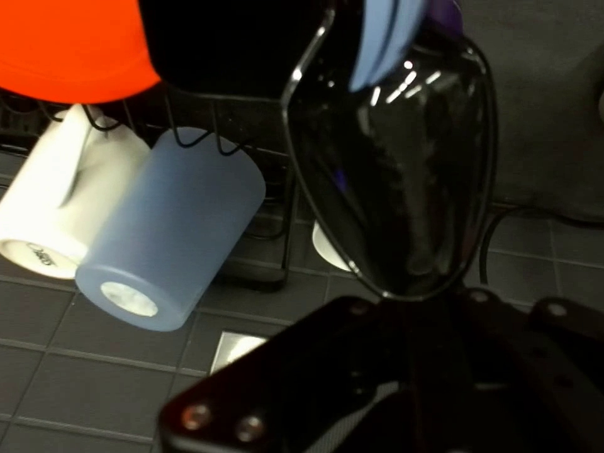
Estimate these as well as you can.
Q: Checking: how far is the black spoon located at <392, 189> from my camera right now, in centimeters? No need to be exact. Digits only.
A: 11
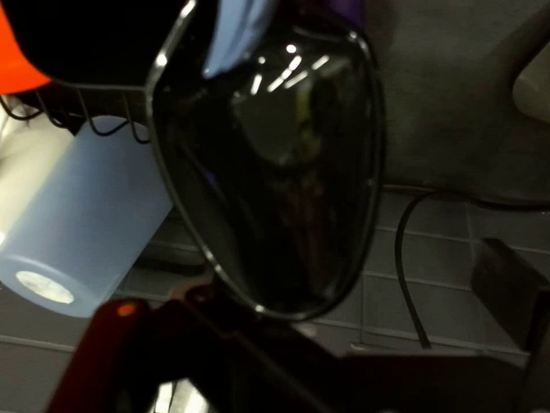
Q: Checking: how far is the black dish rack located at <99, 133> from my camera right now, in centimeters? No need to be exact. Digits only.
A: 27
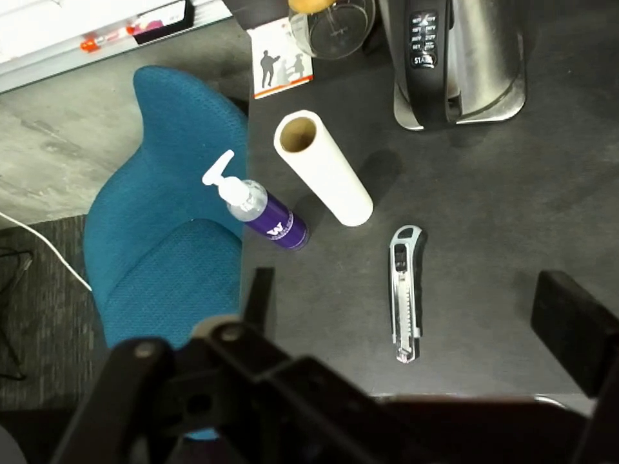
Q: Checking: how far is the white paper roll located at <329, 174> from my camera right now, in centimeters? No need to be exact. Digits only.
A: 51
